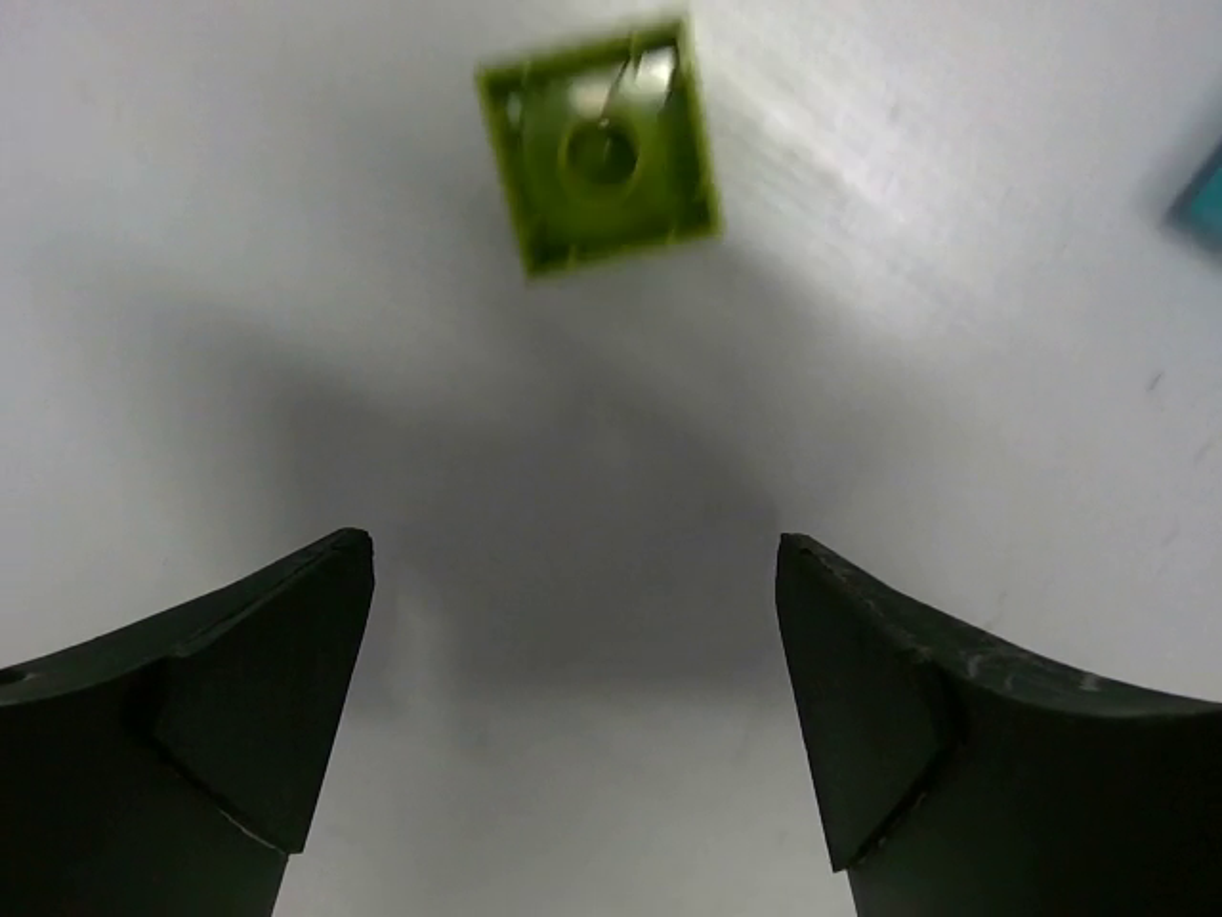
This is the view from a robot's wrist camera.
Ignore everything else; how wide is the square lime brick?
1.4 inches or so.
